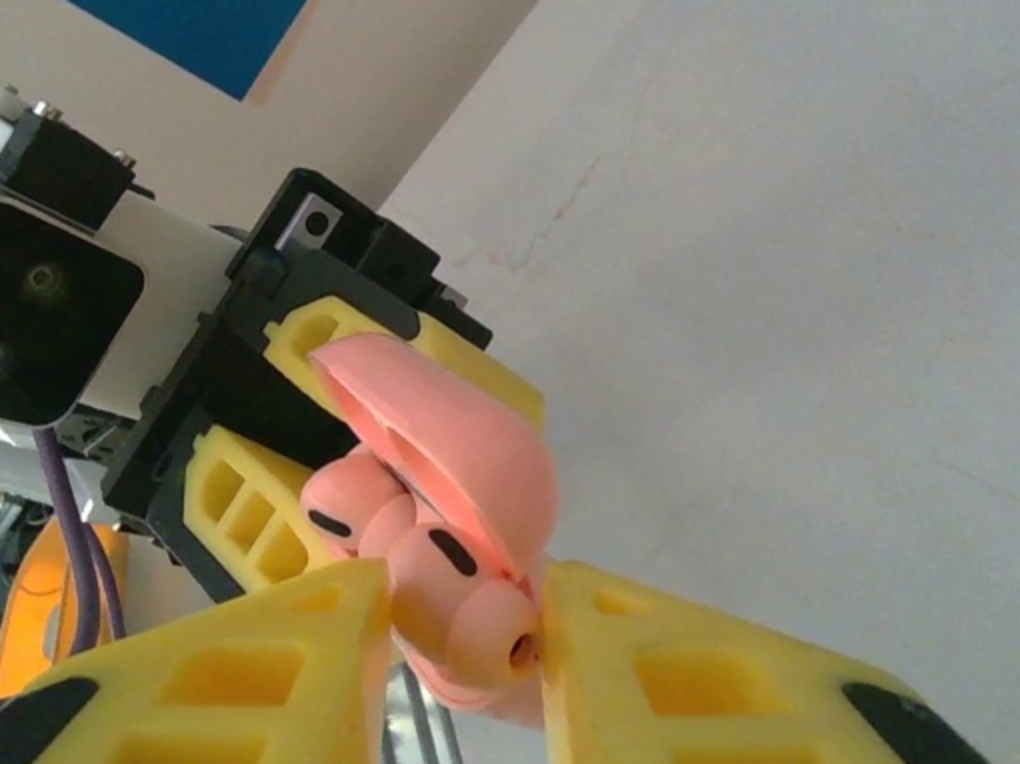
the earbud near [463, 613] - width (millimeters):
14
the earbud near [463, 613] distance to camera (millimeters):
95
